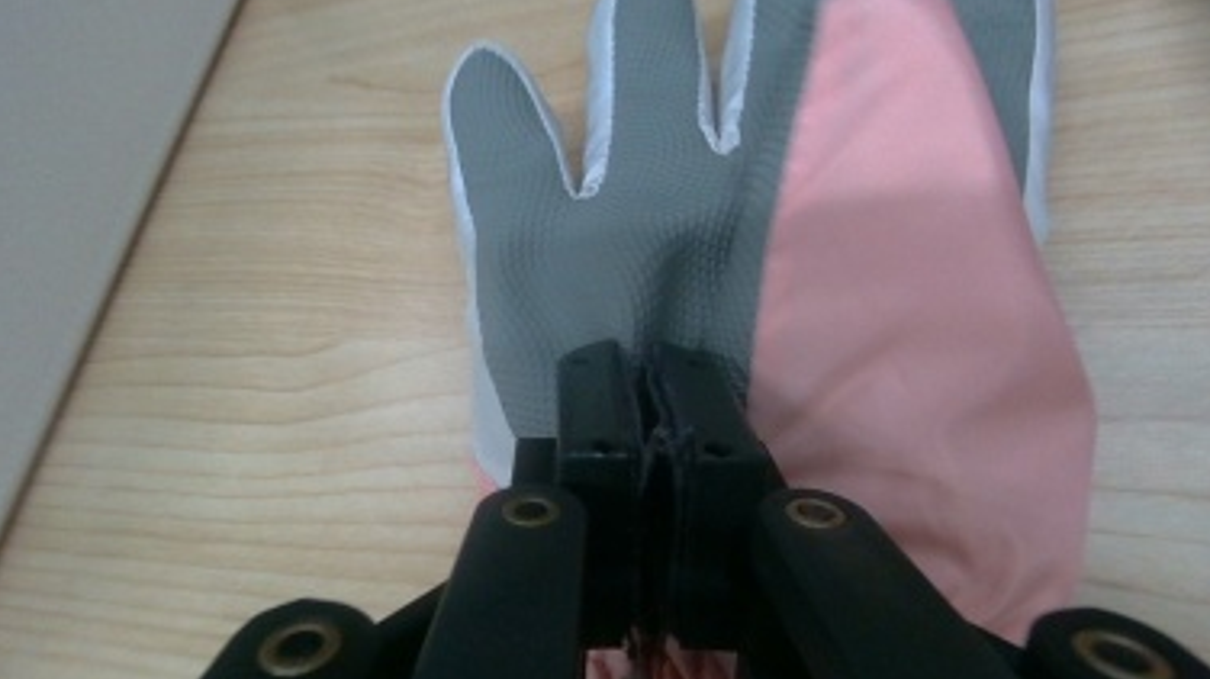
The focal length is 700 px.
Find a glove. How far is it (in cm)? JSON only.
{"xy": [786, 230], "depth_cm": 12.4}
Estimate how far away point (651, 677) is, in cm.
8.8
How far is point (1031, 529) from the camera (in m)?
0.093
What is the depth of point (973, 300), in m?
0.105
